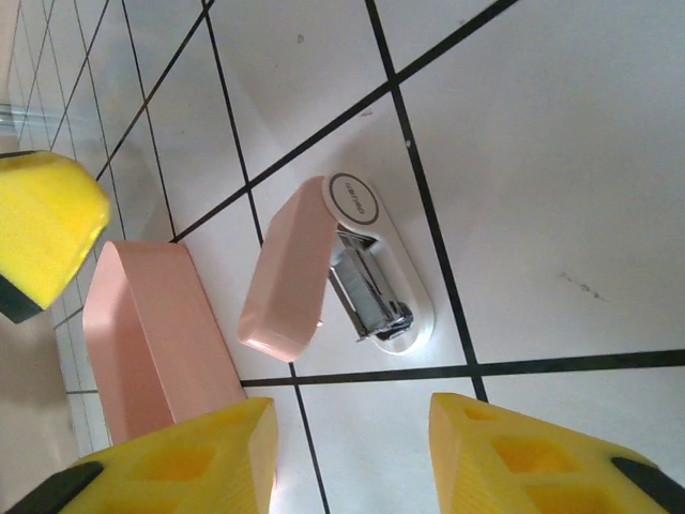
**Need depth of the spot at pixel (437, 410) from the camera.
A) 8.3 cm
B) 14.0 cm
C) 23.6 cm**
A

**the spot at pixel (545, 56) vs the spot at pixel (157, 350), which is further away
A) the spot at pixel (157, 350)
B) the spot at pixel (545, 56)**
A

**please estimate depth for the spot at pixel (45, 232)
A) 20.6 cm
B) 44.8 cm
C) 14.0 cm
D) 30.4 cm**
C

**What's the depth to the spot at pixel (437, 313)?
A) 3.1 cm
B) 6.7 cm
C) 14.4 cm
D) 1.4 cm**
C

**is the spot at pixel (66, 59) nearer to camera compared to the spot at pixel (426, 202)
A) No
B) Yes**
A

